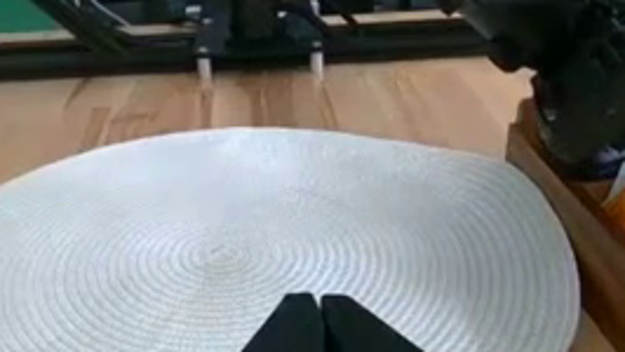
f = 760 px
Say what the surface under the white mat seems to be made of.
Light-coloured wood

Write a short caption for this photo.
Gripper above a round woven placemat

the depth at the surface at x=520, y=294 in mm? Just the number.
393

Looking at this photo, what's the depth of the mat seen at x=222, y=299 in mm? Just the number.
391

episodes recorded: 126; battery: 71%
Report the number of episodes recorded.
126 episodes

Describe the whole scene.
A white, round mat with a spiral weave lies on a light wooden surface, with the dark tips of a gripper at the bottom edge. Black equipment and a dark rail run along the back, with a bit of green at the top left. On the right, a black mechanical part hangs over a brown wooden-looking edge, with something orange and white partly in view.

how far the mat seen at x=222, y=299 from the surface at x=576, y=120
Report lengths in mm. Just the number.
190

